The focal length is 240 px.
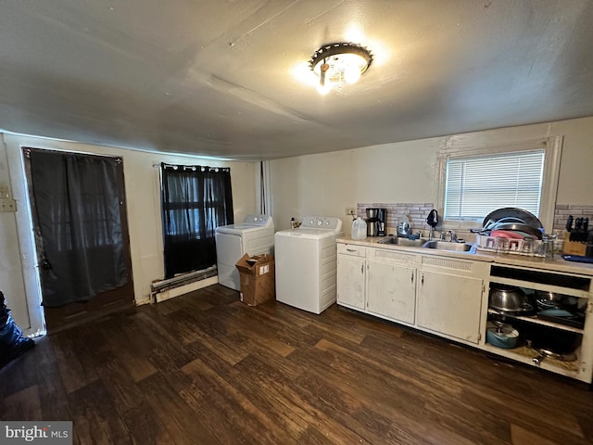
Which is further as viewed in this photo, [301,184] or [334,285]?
[301,184]

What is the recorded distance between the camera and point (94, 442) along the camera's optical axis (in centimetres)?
145

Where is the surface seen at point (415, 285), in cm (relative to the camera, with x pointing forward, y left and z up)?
(243, -120, -63)

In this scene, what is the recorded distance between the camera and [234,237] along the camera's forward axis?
11.9 feet

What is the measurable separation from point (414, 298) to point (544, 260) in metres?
1.04

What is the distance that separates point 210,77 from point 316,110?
2.68ft

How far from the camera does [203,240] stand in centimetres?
388

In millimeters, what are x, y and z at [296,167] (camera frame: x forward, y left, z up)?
(4047, 8, 921)

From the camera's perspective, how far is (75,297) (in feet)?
9.05

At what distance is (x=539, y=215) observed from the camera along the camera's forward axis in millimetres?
2295

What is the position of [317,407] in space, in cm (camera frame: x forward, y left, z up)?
(166, -14, -127)

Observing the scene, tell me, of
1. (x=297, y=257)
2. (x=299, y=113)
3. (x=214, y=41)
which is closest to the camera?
(x=214, y=41)

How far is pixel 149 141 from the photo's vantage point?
105 inches

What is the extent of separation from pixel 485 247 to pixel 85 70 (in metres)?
3.13

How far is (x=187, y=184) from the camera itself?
11.9ft

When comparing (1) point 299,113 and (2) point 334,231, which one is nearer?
(1) point 299,113

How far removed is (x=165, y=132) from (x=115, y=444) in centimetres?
235

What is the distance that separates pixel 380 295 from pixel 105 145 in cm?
361

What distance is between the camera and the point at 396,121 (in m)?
2.14

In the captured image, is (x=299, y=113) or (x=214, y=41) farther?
(x=299, y=113)

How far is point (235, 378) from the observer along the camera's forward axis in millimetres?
1932

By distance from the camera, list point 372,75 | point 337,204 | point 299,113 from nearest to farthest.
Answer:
point 372,75 < point 299,113 < point 337,204

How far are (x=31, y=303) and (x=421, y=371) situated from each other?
3.86 m
